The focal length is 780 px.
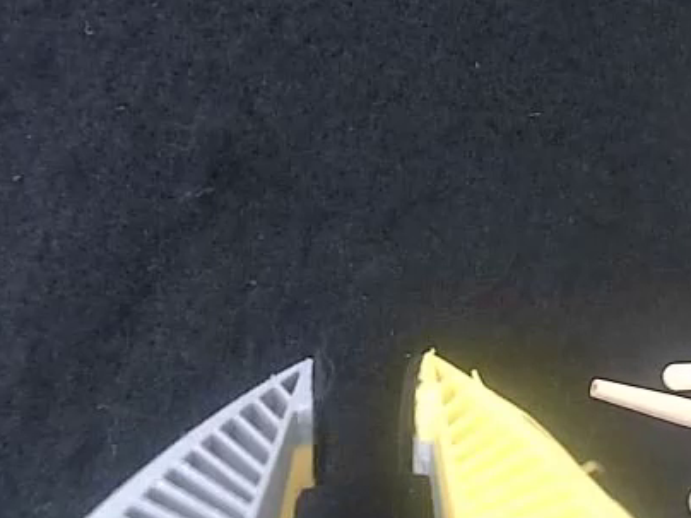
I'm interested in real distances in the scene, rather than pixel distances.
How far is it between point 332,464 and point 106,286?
5.6cm

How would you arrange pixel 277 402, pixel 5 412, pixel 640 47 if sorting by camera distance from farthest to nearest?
1. pixel 640 47
2. pixel 5 412
3. pixel 277 402

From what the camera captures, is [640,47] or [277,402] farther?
[640,47]

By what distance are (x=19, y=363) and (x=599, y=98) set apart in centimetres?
13.2

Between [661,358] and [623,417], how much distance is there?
0.015 m

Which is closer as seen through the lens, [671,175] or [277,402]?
[277,402]

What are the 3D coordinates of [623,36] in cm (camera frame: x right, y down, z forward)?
(6.4, -5.1, 17.5)

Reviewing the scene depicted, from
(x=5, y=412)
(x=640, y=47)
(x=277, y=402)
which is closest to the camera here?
(x=277, y=402)

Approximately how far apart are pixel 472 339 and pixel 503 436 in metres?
0.046

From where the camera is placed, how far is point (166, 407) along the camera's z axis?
15.1 cm

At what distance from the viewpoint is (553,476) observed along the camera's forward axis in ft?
0.334

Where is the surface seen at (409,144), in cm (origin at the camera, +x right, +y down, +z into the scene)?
(1.4, -2.5, 16.7)

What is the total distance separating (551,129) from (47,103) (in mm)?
107

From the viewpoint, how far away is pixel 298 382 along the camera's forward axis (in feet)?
0.401

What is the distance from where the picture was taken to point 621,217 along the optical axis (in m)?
0.165

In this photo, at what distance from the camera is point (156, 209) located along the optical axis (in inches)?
6.34

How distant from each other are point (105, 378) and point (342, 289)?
4.9 cm

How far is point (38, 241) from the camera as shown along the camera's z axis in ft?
0.519

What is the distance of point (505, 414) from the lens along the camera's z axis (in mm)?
117

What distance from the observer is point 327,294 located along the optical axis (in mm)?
158

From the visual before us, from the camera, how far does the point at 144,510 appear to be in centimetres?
9.1

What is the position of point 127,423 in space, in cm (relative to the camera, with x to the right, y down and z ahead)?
(-4.1, 3.1, 15.0)
